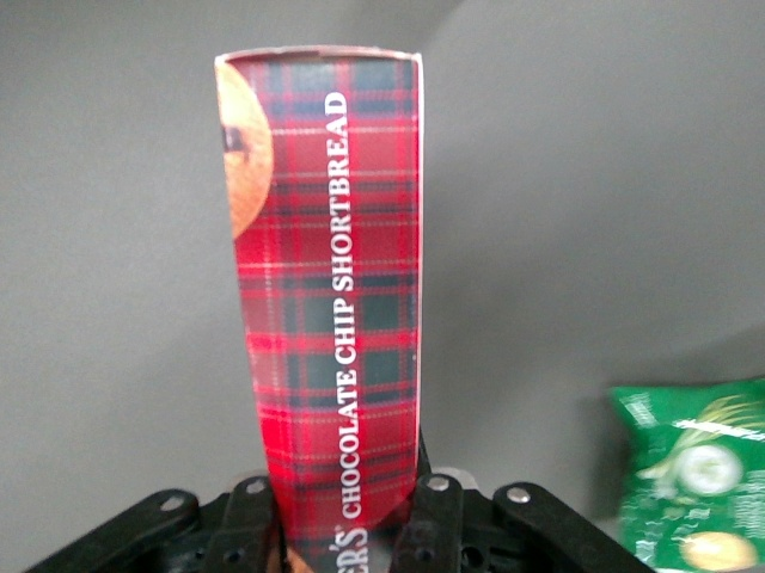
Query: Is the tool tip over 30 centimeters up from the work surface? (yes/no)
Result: No
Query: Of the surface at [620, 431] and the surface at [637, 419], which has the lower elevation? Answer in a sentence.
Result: Of the surface at [620, 431] and the surface at [637, 419], the surface at [620, 431] is lower.
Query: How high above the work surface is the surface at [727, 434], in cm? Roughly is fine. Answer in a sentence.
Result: The surface at [727, 434] is 5 centimeters above the work surface.
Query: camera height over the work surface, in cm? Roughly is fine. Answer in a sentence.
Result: The camera is 33 centimeters above the work surface.
